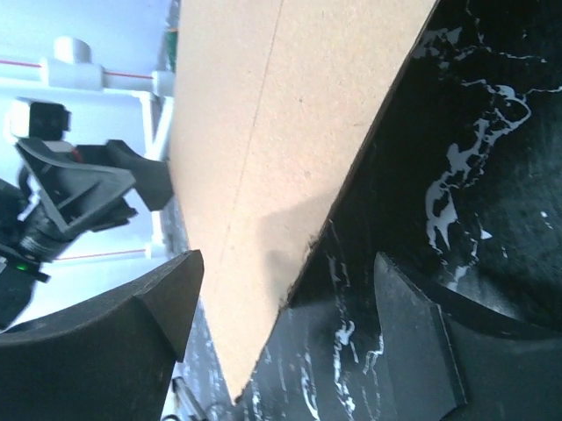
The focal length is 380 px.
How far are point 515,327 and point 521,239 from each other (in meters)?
0.060

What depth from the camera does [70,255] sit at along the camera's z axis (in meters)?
0.885

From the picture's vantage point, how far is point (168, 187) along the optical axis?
1.431ft

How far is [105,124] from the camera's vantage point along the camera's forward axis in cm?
95.2

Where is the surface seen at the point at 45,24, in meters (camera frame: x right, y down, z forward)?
(-0.431, -0.340, 0.723)

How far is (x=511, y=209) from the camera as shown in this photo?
0.121m

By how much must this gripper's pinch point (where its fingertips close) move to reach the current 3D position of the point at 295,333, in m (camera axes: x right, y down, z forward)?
(0.009, 0.073, 0.135)

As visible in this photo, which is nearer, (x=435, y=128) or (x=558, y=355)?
(x=558, y=355)

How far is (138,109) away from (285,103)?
0.919 m

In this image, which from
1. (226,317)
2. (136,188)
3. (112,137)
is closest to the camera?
(226,317)

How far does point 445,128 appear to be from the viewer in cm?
14.5

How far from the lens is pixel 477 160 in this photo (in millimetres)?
132

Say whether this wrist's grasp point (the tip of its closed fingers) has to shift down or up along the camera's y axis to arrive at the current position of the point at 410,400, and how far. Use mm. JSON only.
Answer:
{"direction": "down", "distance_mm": 31}

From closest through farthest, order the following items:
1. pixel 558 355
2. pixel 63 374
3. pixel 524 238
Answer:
pixel 558 355, pixel 63 374, pixel 524 238

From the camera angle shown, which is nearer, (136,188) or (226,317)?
(226,317)

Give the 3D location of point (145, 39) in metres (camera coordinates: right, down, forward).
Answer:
(-0.273, -0.347, 0.786)

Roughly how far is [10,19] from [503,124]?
858 millimetres

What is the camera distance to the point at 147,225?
0.951 m

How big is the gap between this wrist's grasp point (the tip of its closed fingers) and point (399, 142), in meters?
0.075

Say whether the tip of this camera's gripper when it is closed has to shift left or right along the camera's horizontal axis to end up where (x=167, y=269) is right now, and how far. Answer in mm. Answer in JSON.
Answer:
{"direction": "left", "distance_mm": 37}

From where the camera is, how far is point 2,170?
33.92 inches

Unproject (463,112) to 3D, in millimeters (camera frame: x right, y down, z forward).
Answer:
(68, -36, 137)

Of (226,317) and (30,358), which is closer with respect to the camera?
(30,358)

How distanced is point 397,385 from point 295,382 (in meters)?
0.196

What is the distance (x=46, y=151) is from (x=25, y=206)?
9.3 cm

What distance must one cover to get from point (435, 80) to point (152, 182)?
0.358 metres

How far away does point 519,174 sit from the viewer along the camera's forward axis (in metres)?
0.118
